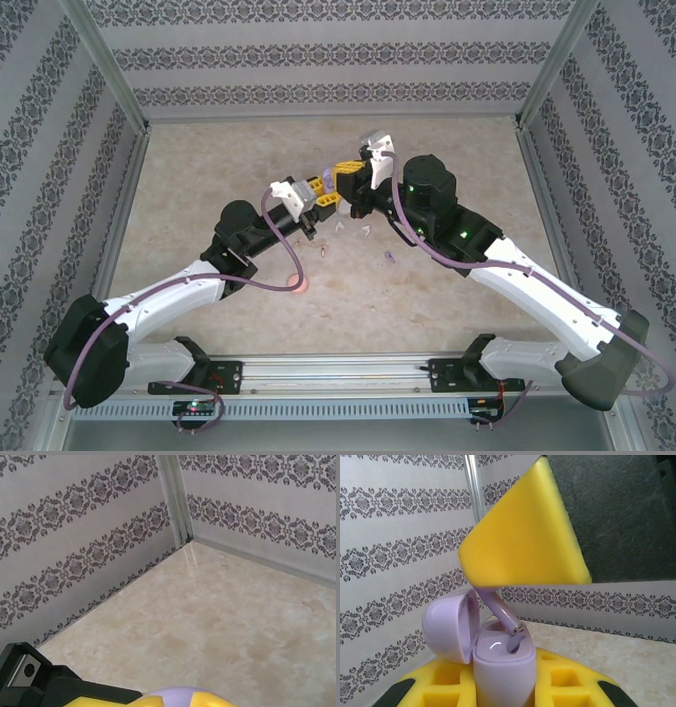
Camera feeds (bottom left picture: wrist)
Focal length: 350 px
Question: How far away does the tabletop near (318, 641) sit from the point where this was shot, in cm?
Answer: 55.3 cm.

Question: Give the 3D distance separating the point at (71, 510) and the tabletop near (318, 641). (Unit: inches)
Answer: 20.9 in.

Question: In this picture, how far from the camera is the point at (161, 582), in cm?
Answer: 77.9 cm.

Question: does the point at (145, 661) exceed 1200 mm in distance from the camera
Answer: No.

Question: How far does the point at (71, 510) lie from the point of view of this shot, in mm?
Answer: 727 mm.

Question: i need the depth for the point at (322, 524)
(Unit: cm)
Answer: 62.9 cm.

